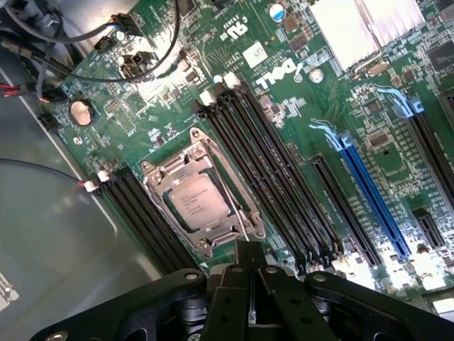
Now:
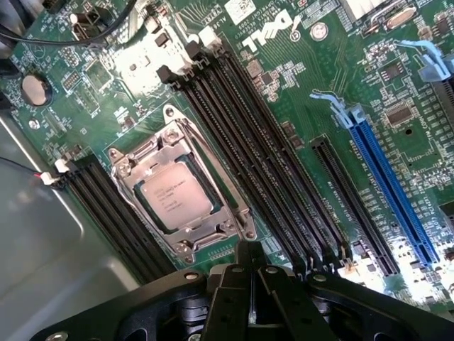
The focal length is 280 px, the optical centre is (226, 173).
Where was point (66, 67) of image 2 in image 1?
[108, 95]
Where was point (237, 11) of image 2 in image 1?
[253, 57]
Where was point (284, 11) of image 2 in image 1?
[290, 59]
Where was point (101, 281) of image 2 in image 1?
[132, 273]
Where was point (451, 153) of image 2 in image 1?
[418, 169]
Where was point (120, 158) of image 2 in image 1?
[152, 169]
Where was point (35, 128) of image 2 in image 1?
[78, 144]
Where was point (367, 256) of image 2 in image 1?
[356, 250]
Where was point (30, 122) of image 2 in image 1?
[75, 139]
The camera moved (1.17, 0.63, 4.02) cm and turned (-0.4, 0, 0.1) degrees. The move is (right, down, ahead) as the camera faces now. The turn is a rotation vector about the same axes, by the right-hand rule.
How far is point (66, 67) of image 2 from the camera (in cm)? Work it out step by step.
Same point in image 1: (108, 95)
Lens distortion: small
With the camera's turn undone = (108, 95) rotated by (0.4, 0, -0.1) degrees = (108, 93)
Disparity in x = 108 - 66 = 42 px
Pixels from centre = 108 - 226 = -118 px
Depth = (focal length * move right - pixels from centre * move ahead) / disparity = (280 * 1.17 - (-118) * 4.02) / 42 = (327.6 - (-474.36)) / 42 = 801.96 / 42 = 19.1 cm
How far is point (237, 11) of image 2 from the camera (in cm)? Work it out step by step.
Same point in image 1: (253, 57)
Lens distortion: small
With the camera's turn undone = (253, 57) rotated by (0.4, 0, -0.1) degrees = (253, 55)
Disparity in y = 55 - 11 = 44 px
Pixels from centre = 55 - 173 = -118 px
Depth = (focal length * move down - pixels from centre * move ahead) / disparity = (280 * 0.63 - (-118) * 4.02) / 44 = (176.4 - (-474.36)) / 44 = 650.76 / 44 = 14.8 cm
